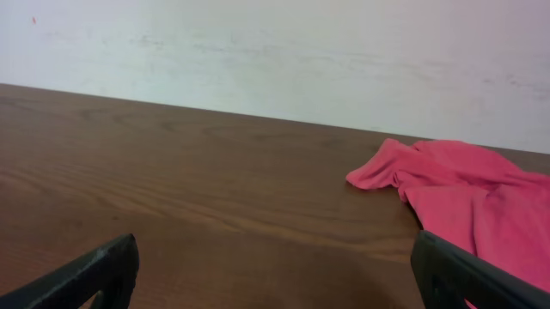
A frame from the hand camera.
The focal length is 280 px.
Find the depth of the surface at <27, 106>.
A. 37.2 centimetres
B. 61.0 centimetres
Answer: B
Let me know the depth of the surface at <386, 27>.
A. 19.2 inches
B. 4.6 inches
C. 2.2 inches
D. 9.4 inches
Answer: A
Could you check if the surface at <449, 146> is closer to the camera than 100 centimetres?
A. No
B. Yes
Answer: B
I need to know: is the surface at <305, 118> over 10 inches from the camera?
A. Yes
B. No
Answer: A
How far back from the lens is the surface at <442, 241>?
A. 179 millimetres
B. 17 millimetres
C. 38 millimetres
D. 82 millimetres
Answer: D
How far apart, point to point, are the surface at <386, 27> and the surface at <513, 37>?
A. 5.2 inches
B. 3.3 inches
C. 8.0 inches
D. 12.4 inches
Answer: C
